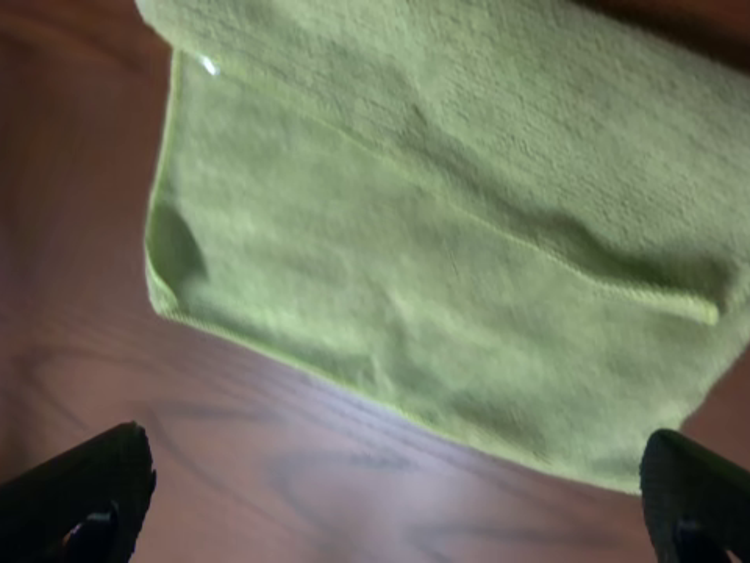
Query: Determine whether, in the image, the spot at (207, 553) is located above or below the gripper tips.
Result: below
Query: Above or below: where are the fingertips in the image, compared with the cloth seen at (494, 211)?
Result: below
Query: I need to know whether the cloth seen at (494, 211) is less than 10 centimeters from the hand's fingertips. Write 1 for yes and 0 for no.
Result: 0
